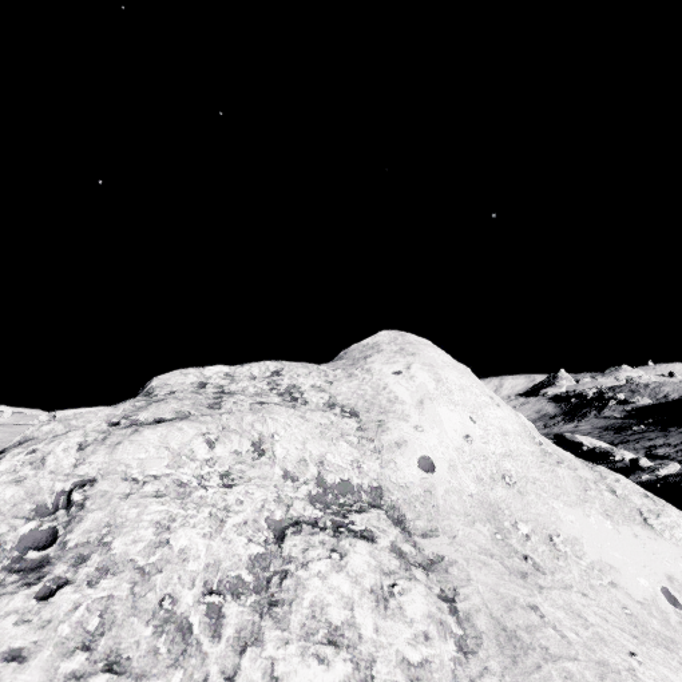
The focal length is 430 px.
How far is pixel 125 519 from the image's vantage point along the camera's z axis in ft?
3.42

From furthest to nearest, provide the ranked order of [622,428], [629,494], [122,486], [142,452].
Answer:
1. [622,428]
2. [629,494]
3. [142,452]
4. [122,486]

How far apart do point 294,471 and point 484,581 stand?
623 millimetres

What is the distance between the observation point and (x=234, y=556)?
1.02m

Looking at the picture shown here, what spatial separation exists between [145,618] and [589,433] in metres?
42.7

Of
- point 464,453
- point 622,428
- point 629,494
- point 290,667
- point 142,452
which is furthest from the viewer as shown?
point 622,428

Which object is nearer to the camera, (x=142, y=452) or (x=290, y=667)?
(x=290, y=667)

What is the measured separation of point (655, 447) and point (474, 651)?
102ft

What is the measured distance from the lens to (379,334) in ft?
9.20

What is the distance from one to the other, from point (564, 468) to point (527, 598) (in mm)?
979

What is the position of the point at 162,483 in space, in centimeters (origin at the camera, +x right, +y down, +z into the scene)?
(-48, 39, 114)

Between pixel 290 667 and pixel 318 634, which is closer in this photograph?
pixel 290 667

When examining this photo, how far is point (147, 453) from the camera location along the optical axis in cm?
120

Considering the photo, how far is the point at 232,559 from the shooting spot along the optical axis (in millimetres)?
1012

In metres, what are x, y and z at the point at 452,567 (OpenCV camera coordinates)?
(0.31, 0.64, 1.20)

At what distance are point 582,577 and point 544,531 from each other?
0.60 ft

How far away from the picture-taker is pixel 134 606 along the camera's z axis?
2.95ft

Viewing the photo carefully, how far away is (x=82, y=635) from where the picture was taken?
845 mm

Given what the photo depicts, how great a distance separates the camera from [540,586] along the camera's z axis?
1.26m

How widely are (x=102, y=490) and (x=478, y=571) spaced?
1.05 m

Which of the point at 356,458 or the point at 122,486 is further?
the point at 356,458

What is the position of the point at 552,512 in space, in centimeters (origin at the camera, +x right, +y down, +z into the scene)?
(83, 68, 168)

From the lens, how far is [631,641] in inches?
46.8
